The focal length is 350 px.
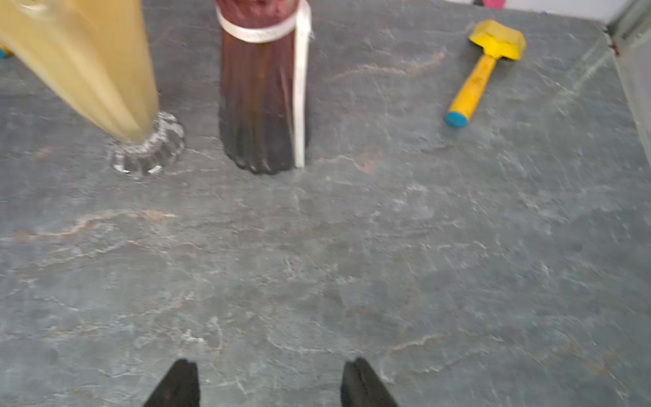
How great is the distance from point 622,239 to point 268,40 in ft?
1.318

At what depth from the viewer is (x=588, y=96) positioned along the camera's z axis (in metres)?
0.504

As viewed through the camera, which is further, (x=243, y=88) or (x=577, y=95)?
(x=577, y=95)

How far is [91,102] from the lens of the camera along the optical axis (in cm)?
26.8

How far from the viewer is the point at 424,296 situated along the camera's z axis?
0.357 metres

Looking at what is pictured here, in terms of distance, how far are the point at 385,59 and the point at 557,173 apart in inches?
9.33

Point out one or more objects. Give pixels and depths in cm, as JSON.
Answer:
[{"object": "purple vase", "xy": [259, 94], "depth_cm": 29.4}]

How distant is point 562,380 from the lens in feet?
1.130

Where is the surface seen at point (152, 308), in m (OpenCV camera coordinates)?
(-0.164, 0.092, 0.313)

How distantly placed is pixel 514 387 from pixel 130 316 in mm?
341

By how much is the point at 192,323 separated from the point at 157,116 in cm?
20.1

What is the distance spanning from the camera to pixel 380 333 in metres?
0.336

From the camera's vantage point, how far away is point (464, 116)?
1.435 ft

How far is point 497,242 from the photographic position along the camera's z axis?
39.3 cm

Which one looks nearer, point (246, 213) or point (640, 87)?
point (246, 213)

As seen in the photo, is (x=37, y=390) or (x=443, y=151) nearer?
(x=37, y=390)

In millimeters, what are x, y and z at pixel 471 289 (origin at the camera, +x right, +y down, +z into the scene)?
(134, 74, 368)

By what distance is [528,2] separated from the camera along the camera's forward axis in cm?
55.5
